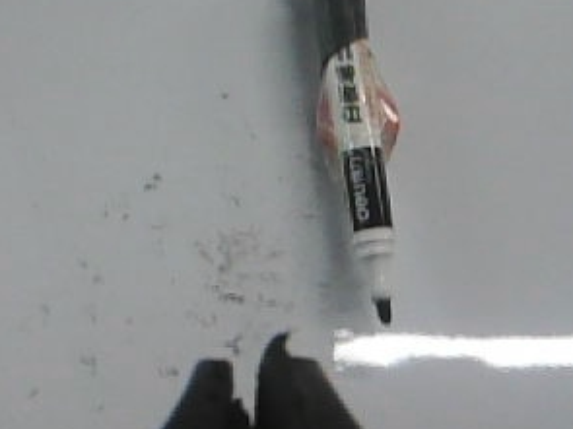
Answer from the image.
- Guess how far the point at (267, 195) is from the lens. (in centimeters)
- Around 34.5 cm.
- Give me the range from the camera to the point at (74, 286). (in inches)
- 13.2 in.
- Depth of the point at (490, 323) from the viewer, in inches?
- Roughly 13.3 in from the viewpoint.
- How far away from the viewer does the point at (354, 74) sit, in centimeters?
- The point at (354, 74) sits about 32.6 cm away.
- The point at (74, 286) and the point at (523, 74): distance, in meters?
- About 0.182 m apart.
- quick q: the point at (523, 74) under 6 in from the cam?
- No
